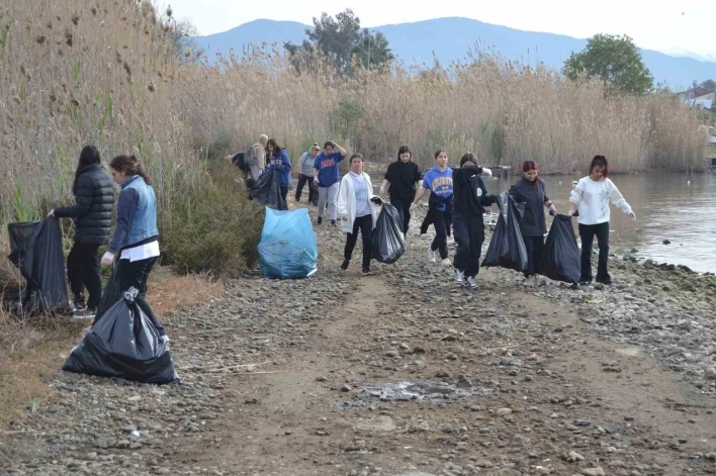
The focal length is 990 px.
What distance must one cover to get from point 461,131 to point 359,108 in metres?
3.66

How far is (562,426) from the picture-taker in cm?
668

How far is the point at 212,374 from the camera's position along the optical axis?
8023 millimetres

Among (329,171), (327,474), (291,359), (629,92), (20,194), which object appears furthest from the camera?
(629,92)

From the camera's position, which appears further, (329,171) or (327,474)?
(329,171)

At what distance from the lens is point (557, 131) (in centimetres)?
3192

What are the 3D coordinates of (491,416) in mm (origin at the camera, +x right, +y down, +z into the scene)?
(936, 1251, 6934)

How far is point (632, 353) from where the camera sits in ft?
28.9

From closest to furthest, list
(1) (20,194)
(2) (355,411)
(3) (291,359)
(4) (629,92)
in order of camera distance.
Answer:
(2) (355,411) → (3) (291,359) → (1) (20,194) → (4) (629,92)

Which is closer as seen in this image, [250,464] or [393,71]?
[250,464]

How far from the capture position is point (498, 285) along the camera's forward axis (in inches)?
491

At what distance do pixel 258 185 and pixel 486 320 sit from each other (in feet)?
26.5

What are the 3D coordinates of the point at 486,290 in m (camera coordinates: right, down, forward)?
(1.57, 0.64, 12.07)

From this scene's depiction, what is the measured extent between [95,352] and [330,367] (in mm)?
1975

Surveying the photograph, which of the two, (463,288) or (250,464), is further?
(463,288)

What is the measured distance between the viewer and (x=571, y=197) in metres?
12.1

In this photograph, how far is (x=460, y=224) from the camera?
481 inches

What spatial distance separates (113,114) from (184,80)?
28.2 ft

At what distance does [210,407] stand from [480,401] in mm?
1974

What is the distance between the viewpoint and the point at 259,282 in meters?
12.4

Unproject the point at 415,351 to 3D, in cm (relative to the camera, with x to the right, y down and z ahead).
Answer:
(51, 102, 892)

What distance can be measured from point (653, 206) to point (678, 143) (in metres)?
11.2

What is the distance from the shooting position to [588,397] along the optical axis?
741cm
